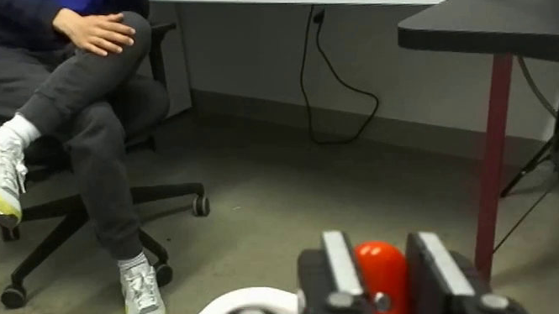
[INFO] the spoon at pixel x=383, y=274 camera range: 0.16 meters.
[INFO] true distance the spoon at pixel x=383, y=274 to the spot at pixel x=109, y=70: 1.41 meters.
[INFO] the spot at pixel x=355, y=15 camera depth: 2.51 meters.
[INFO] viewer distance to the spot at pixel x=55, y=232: 1.86 meters.
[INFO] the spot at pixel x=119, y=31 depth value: 1.48 meters.
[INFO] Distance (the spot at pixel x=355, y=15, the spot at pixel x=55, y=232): 1.43 meters.
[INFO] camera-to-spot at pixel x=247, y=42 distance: 2.88 meters.
